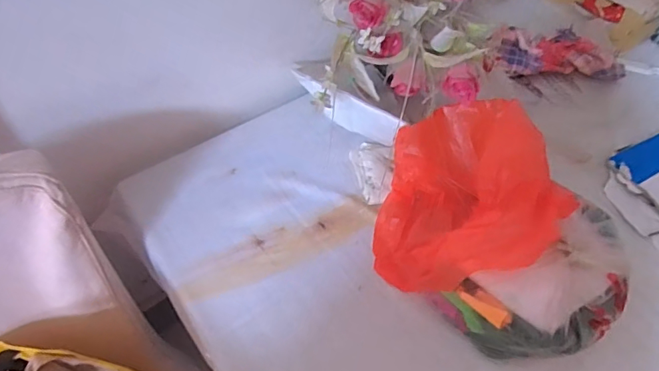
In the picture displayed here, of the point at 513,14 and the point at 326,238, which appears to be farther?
the point at 513,14

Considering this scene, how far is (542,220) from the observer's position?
0.566m

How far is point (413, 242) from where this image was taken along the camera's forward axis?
2.223ft

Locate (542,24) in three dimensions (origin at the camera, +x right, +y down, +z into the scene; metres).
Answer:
(0.477, -0.360, 1.029)

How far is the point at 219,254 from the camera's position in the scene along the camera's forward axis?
662 mm

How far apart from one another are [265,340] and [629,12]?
0.951 metres

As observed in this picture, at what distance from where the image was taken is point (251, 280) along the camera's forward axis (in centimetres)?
64.5

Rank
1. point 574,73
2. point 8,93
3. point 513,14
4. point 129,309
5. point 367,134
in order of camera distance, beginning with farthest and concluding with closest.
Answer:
point 513,14, point 574,73, point 367,134, point 129,309, point 8,93

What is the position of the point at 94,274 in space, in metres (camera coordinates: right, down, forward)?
(-0.307, 0.116, 0.595)

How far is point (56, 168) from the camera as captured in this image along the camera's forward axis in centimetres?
66.4

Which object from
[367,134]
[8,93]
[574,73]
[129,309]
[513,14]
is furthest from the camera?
[513,14]

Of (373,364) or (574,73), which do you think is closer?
(373,364)

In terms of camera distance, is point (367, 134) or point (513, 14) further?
point (513, 14)

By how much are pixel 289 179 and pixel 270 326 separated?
24.2cm

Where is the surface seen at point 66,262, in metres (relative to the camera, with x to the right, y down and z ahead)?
(-0.328, 0.096, 0.568)

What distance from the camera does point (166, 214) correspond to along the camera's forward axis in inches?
27.21

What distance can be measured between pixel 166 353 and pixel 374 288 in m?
0.384

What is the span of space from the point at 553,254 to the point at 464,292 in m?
0.119

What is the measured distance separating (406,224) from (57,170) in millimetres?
521

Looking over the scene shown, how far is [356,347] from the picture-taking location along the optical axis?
615 millimetres

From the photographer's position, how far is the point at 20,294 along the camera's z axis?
0.566m

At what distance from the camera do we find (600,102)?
0.905 metres

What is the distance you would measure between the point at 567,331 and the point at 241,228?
46.2cm
